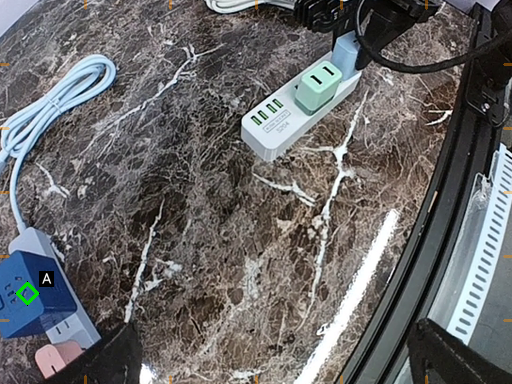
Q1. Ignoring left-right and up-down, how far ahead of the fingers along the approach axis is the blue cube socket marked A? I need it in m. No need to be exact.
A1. 0.08 m

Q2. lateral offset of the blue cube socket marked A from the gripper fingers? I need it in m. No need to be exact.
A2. left by 0.20 m

